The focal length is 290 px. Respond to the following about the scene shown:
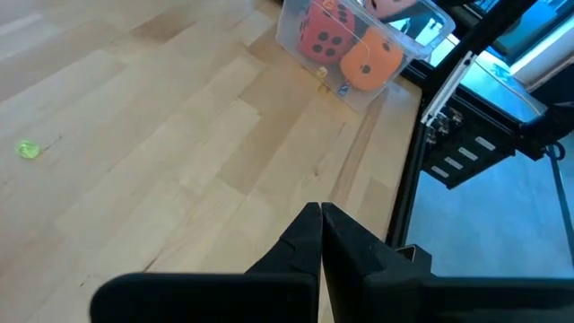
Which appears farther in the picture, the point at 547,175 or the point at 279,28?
the point at 547,175

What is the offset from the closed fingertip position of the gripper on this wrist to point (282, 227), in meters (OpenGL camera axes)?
(-0.020, -0.059, -0.254)

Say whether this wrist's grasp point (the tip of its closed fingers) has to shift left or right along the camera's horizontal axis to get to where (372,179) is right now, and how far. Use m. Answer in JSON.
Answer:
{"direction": "right", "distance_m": 0.121}

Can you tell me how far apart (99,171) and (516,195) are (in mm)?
2431

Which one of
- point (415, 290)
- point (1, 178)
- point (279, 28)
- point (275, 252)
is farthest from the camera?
point (279, 28)

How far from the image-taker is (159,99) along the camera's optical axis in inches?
15.42

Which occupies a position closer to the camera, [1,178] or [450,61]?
[1,178]

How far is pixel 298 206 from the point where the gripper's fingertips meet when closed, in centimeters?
28.0

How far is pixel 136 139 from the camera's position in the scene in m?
0.35

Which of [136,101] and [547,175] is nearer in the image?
[136,101]

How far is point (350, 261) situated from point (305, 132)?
399 millimetres

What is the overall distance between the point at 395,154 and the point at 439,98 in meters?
0.17

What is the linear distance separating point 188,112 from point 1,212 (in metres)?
0.22

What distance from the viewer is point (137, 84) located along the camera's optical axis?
0.39 meters

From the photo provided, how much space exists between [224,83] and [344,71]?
0.667 ft

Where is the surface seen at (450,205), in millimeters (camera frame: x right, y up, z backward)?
(937, -239, -1680)

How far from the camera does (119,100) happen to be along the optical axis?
1.209 ft

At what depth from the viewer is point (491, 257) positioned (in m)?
1.59

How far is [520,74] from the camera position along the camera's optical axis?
3.02m

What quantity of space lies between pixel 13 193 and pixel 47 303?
0.11 metres

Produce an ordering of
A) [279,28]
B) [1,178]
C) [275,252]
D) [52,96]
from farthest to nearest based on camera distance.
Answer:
1. [279,28]
2. [52,96]
3. [1,178]
4. [275,252]

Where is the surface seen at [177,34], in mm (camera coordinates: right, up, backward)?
(-181, 209, -463)

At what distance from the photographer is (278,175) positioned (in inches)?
15.74

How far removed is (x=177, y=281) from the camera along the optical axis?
0.04m

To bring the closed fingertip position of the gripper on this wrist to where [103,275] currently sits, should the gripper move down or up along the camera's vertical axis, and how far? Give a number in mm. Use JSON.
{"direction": "down", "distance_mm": 86}

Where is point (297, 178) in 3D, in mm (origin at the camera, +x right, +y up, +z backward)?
(11, -20, -408)

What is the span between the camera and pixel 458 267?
1472 millimetres
